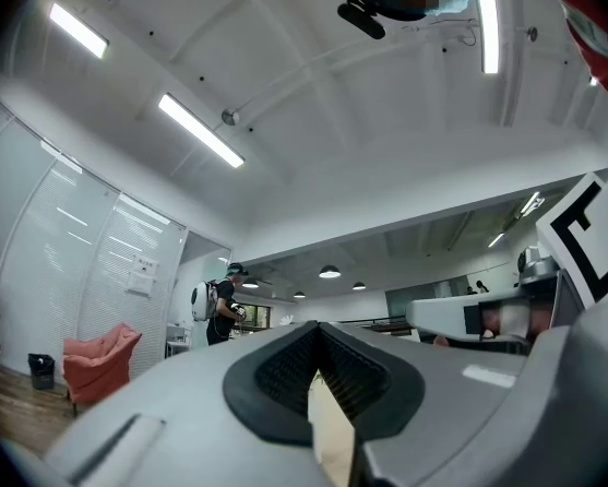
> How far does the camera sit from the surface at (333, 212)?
The depth of the surface at (333, 212) is 245 centimeters.
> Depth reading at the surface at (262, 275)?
Seen from the camera, the surface at (262, 275) lies at a depth of 622 centimeters.
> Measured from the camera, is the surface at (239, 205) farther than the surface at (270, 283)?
no
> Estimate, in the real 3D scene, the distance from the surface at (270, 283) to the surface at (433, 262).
Between the surface at (270, 283) and the surface at (433, 262), the distance is 684 centimeters.
